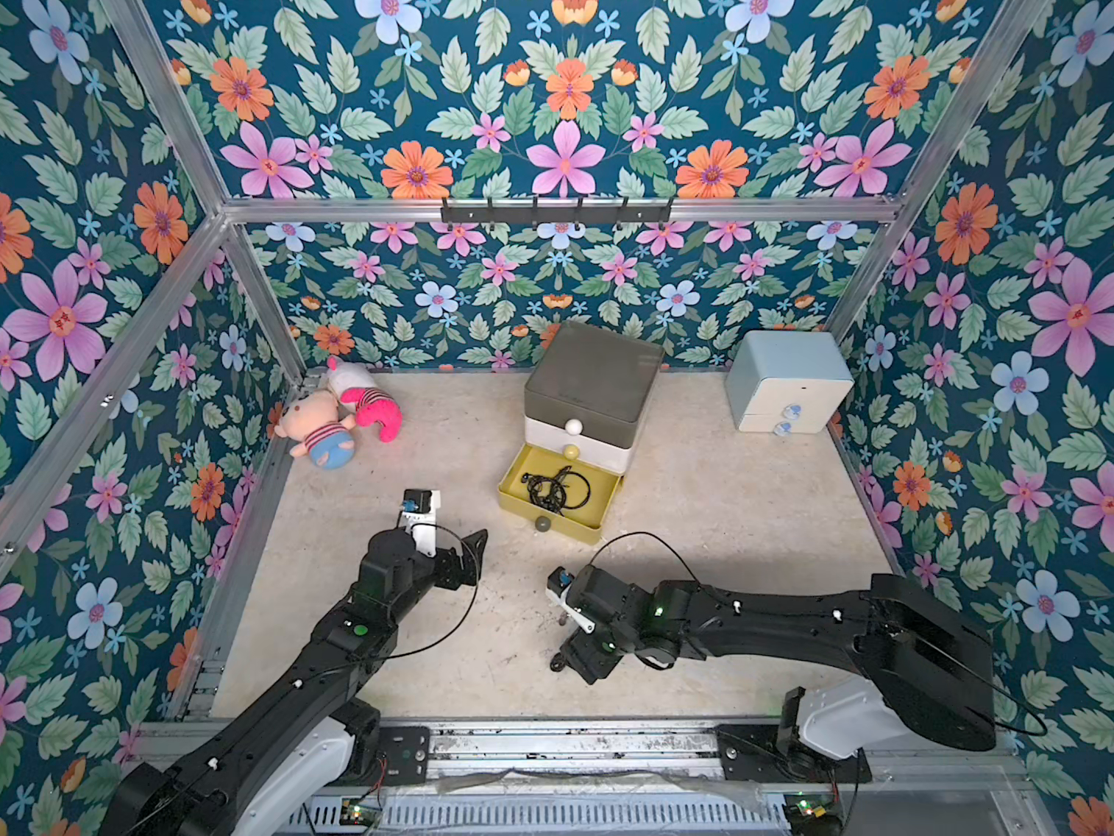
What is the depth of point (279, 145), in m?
0.87
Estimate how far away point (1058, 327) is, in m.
0.70
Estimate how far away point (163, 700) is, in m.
0.83
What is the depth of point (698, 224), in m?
0.99
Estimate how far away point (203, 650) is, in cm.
89.2
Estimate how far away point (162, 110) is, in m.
0.81
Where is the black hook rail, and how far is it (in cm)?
(533, 215), 93.6 cm
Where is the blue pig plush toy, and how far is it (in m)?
(311, 416), 1.053 m
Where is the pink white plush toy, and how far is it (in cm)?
(357, 388), 106.6 cm
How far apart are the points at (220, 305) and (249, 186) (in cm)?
21.8
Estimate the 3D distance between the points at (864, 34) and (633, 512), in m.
0.81
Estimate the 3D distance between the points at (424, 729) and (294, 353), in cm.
83.1
